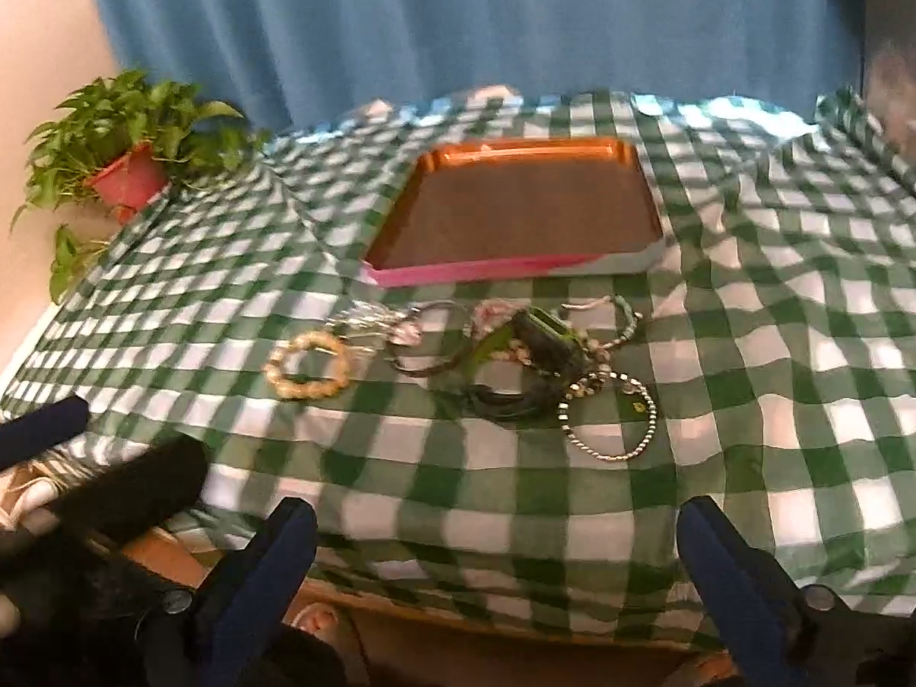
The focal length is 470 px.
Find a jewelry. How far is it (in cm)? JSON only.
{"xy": [594, 379], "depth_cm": 27.0}
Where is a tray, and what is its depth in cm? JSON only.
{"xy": [518, 208], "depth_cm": 42.5}
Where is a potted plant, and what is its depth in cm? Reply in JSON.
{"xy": [159, 128], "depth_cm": 51.8}
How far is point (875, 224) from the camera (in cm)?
34.2
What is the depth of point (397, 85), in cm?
63.8
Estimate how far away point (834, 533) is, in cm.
18.5
